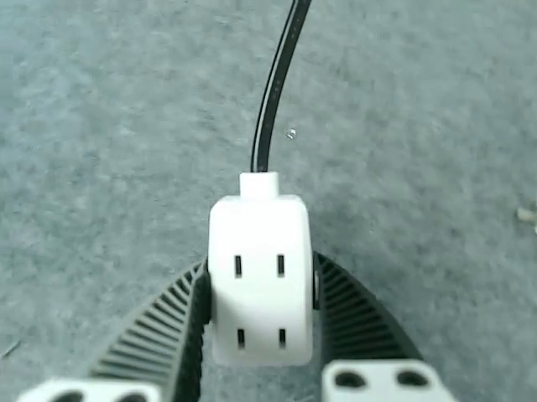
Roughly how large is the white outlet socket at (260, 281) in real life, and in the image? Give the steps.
True size ≈ 5.6 cm
Opposite edges: (260, 172), (260, 364)
Apparent size = 364 − 172 = 192 px
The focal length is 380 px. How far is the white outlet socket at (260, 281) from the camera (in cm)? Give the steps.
Distance = focal length × true size ÷ apparent size = 380 × 5.6 ÷ 192 = 11.1 cm
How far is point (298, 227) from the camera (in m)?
0.109
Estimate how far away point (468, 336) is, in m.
0.185
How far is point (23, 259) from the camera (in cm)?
18.4
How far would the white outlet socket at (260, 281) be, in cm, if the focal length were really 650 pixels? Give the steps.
Distance = focal length × true size ÷ apparent size = 650 × 5.6 ÷ 192 = 19.0 cm
